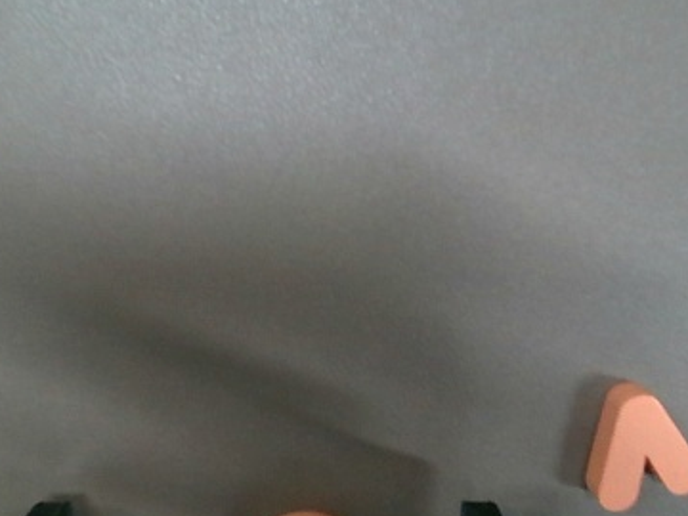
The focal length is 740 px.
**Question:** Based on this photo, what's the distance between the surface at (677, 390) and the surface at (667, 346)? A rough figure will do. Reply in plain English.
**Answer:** I'd say 0.01m.

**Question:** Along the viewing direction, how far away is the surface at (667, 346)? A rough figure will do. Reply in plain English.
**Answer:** It's 0.16m away.

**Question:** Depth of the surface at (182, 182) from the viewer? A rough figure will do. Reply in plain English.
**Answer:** Looks like 0.14m.

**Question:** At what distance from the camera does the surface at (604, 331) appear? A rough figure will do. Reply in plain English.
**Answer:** Looks like 0.16m.

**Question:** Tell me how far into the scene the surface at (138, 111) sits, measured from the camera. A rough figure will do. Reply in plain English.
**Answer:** 0.14m or so.

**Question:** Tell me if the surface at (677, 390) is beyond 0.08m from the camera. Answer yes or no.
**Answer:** yes

